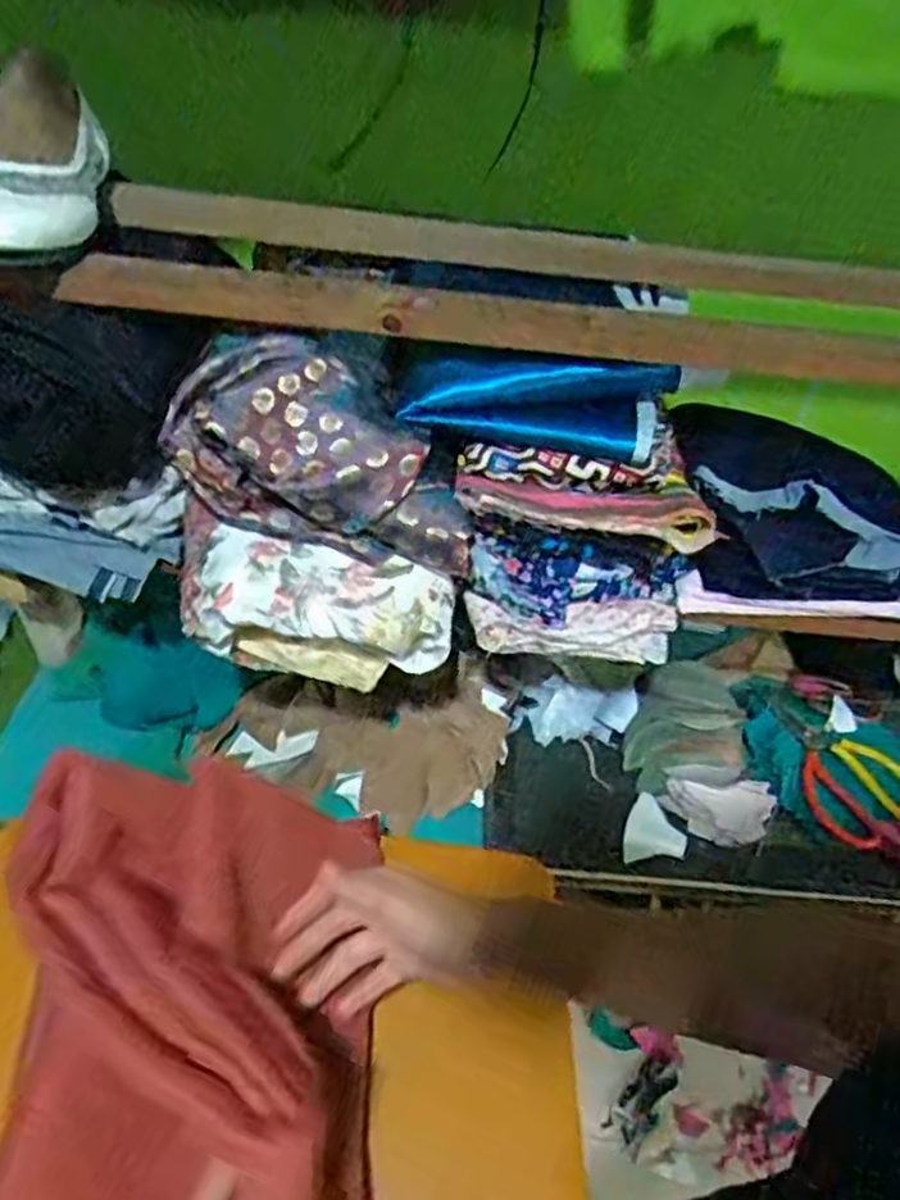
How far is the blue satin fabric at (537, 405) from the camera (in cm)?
58.8
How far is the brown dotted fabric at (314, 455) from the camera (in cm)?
58.1
